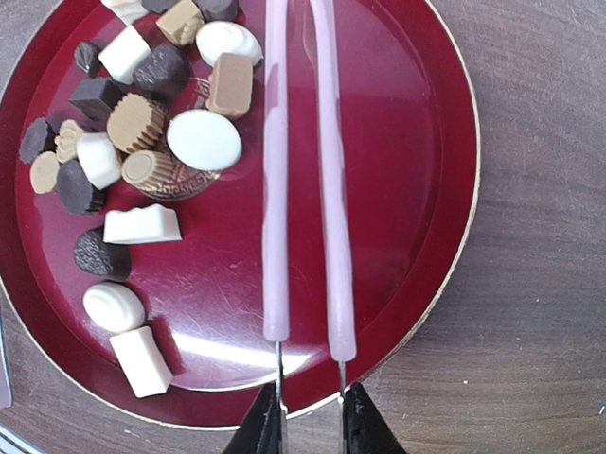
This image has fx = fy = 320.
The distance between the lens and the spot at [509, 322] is 5.9 in.
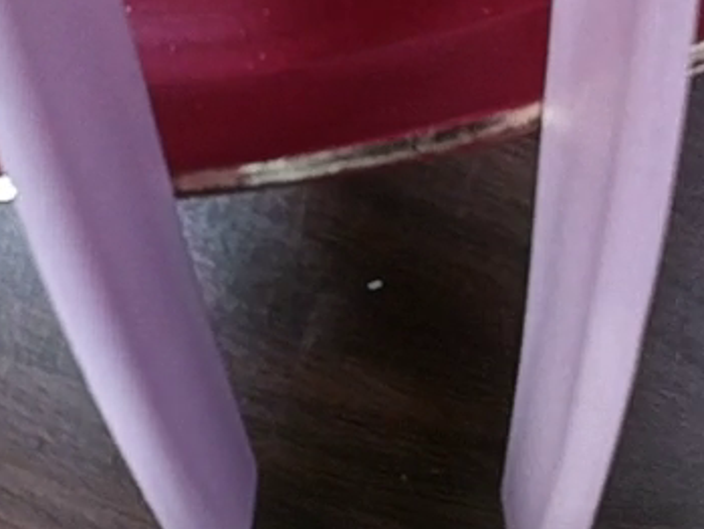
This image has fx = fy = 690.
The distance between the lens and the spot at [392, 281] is 3.8 in.
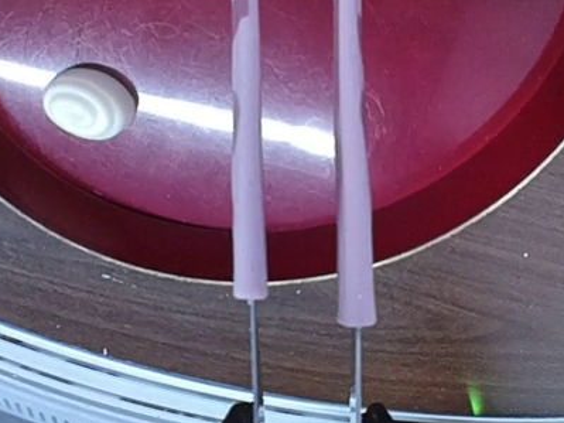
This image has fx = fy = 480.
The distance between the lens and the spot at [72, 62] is 6.8 in.
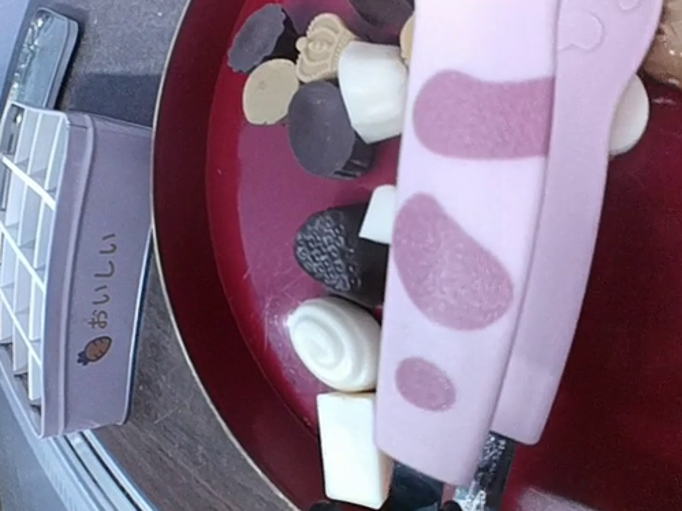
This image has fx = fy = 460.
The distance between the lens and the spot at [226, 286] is 7.4 in.
